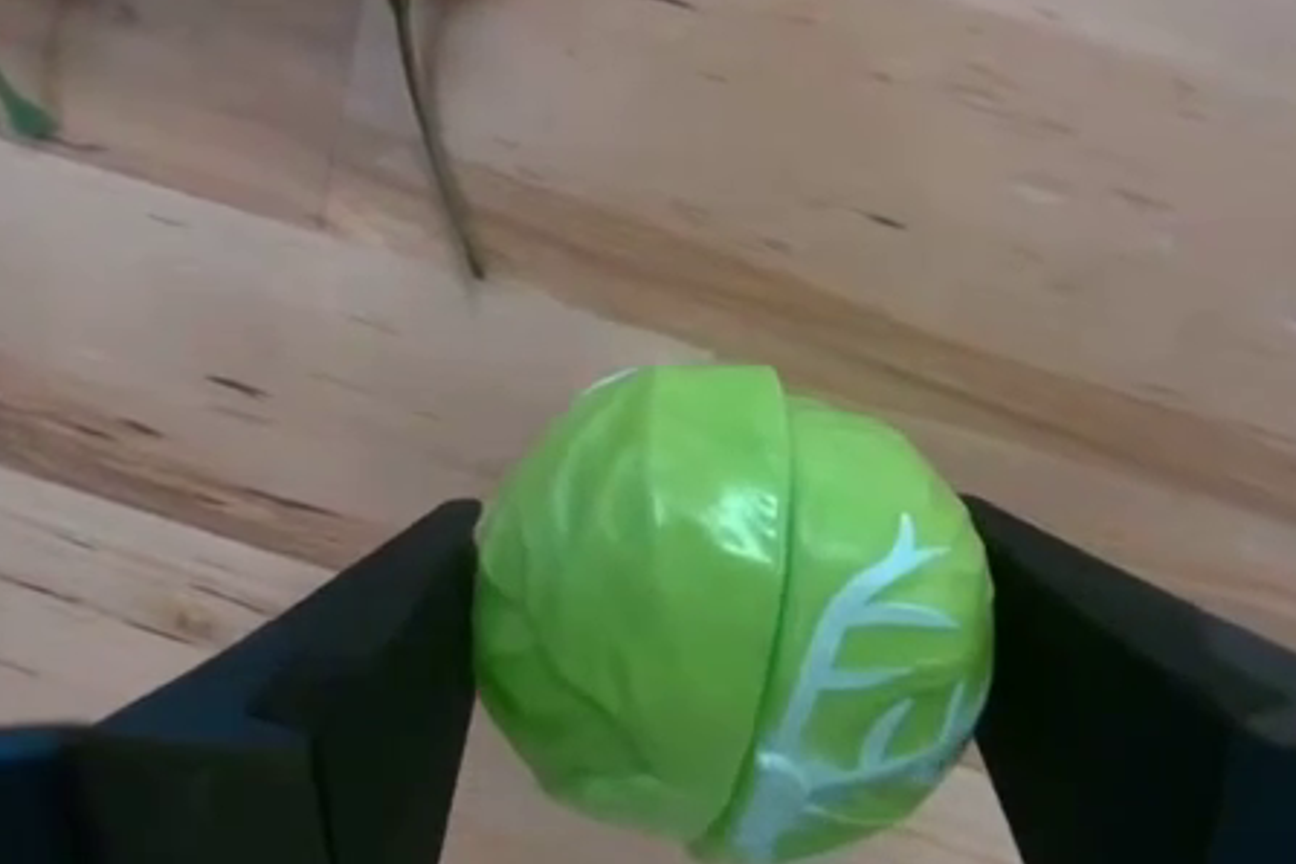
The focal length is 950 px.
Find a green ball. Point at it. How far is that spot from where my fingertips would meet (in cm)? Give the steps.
Where the fingertips would meet: at (720, 541), depth ≈ 10.9 cm
Green ball: at (732, 613), depth ≈ 7.8 cm
Forward = object depth - fingertip depth = 7.8 - 10.9 = -3.1 cm
Right of the fingertips ≈ -0.2 cm
Down from the fingertips ≈ 0.1 cm
Straight-line distance = sqrt(forward^2 + right^2 + down^2) = sqrt((-3.1)^2 + (-0.2)^2 + 0.1^2) = 3.1 cm
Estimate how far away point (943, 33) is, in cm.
10.1
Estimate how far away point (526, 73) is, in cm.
10.7
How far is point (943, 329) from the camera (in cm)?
11.0
